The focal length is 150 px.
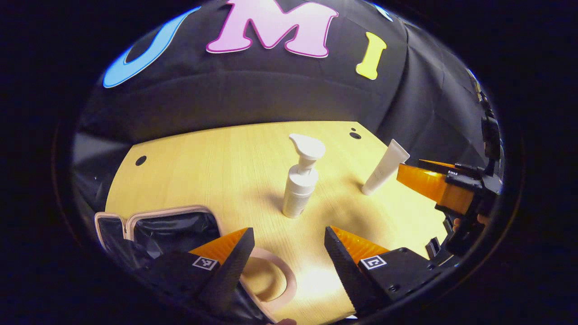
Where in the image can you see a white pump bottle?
(300,180)

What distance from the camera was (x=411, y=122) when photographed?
66.1cm

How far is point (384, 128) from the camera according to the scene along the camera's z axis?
0.81 meters

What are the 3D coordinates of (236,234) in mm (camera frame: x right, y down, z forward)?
(-53, 74, 118)

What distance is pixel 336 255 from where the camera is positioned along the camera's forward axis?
9.8cm

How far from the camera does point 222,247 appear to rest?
3.59 inches

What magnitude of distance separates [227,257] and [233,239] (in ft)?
0.10

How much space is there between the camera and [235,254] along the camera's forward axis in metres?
0.08

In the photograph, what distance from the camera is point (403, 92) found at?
570 mm

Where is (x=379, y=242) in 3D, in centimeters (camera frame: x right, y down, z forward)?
(23.1, 23.1, 28.3)

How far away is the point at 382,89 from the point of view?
0.52 metres

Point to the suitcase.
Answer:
[171,225]

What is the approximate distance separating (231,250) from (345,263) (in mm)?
87

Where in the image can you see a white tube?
(384, 167)

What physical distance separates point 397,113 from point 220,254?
1.03 meters

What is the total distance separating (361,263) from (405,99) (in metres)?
0.99

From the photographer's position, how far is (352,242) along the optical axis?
10.3 centimetres
